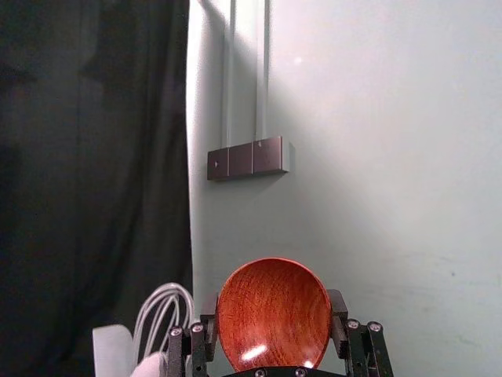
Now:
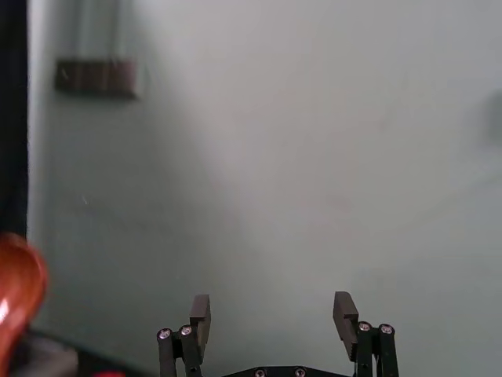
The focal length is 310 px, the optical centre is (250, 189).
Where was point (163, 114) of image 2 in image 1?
[313, 182]
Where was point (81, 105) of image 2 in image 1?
[231, 188]
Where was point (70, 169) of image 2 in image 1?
[226, 250]
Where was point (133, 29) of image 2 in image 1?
[272, 109]
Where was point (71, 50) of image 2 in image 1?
[219, 144]
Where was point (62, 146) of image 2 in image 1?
[217, 229]
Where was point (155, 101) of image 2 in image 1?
[303, 171]
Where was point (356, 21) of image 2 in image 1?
out of view
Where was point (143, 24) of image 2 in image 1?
[281, 102]
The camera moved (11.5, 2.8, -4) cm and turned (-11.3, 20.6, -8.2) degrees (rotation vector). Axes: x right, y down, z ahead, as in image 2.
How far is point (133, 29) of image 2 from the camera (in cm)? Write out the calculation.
In image 1: (272, 109)
Lens distortion: small
Corrected for the turn = (272, 109) rotated by (11.3, -20.6, 8.2) degrees = (173, 31)
Shift in x = 173 - 133 = 40 px
Pixels from centre = 173 - 250 = -77 px
Depth = (focal length * move right - pixels from centre * move ahead) / shift = (310 * 11.5 - (-77) * (-4)) / 40 = (3565 - 308) / 40 = 3257 / 40 = 81.4 cm
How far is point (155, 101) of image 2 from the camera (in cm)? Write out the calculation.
In image 1: (303, 171)
Lens distortion: small
Corrected for the turn = (303, 171) rotated by (11.3, -20.6, 8.2) degrees = (197, 107)
Shift in x = 197 - 155 = 42 px
Pixels from centre = 197 - 250 = -53 px
Depth = (focal length * move right - pixels from centre * move ahead) / shift = (310 * 11.5 - (-53) * (-4)) / 42 = (3565 - 212) / 42 = 3353 / 42 = 79.8 cm
